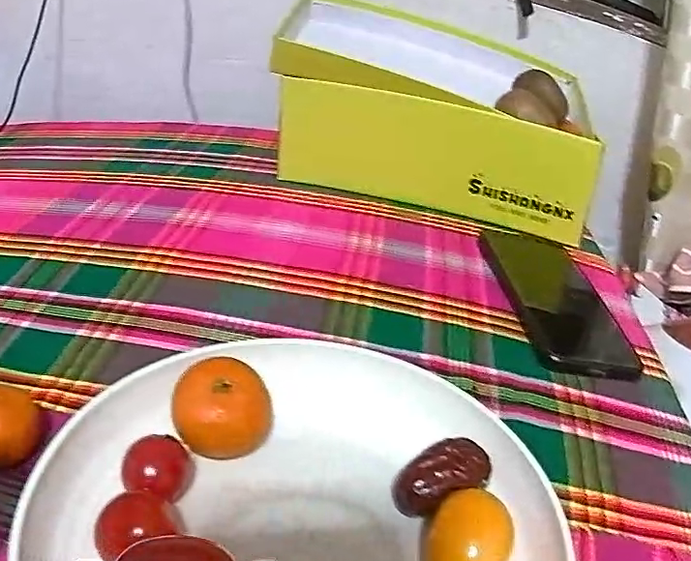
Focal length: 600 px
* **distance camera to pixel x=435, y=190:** 50.0 cm
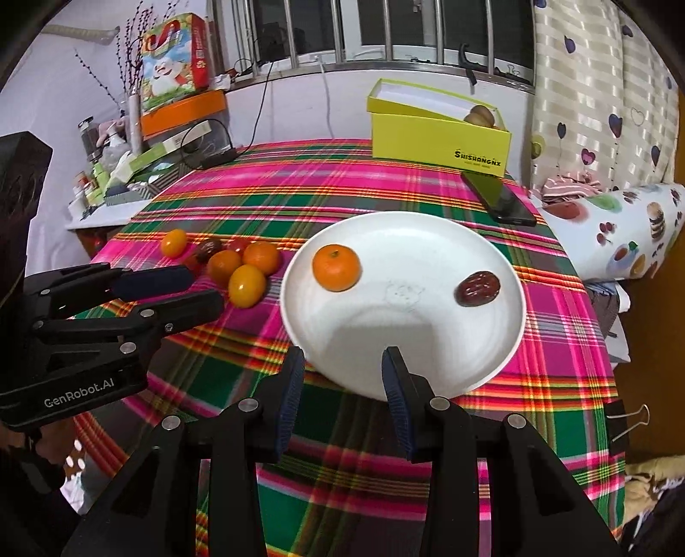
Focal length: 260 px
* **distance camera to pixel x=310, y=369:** 17.8 cm
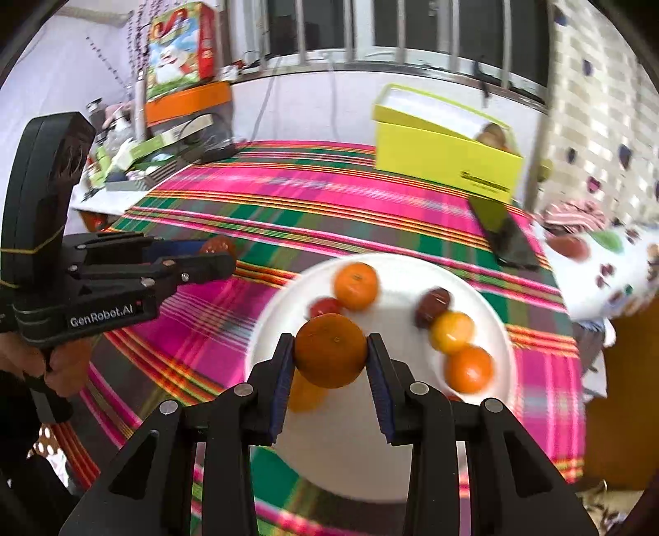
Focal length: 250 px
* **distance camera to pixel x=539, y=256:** 26.2 cm
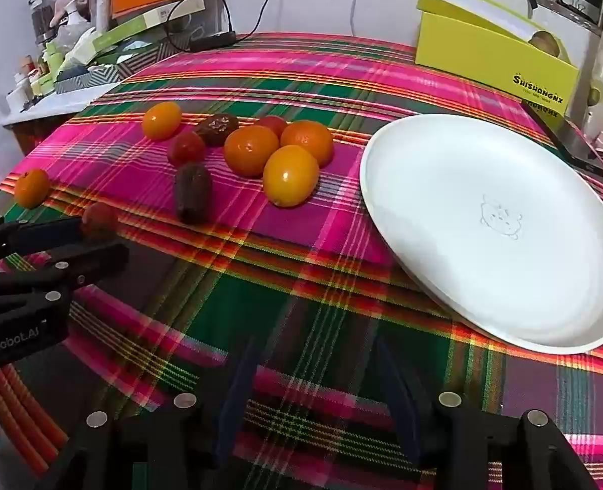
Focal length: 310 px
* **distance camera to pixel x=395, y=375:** 8.6 cm
